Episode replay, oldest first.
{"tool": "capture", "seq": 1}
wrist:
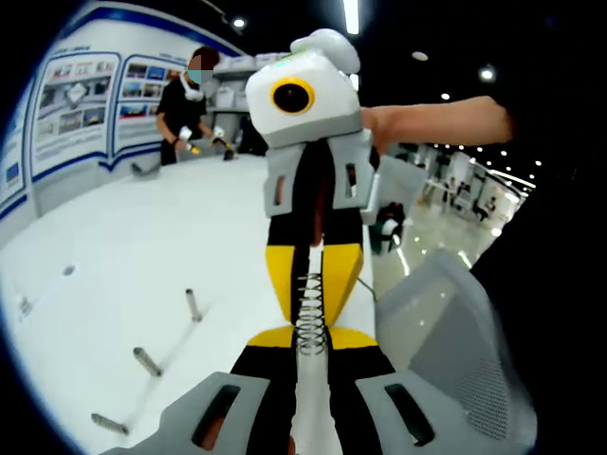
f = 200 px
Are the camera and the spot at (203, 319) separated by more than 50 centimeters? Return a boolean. False
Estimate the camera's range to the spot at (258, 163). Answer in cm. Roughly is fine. 137 centimeters
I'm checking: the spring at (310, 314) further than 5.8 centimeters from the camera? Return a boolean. True
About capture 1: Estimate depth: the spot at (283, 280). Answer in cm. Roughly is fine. 11 centimeters
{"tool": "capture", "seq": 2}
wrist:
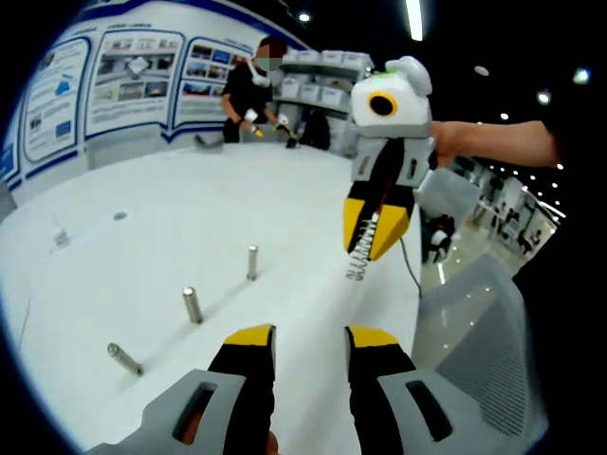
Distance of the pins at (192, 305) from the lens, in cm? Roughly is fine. 18 centimeters
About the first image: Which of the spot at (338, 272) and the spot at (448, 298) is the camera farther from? The spot at (448, 298)
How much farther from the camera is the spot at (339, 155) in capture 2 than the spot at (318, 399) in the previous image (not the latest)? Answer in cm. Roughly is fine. 207 centimeters
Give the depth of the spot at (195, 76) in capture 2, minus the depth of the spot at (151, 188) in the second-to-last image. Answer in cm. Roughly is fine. 80 centimeters
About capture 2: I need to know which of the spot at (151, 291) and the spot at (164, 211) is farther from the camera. The spot at (164, 211)
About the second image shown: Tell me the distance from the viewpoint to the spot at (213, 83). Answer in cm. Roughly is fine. 167 centimeters
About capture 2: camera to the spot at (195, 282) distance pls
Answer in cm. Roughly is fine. 25 centimeters
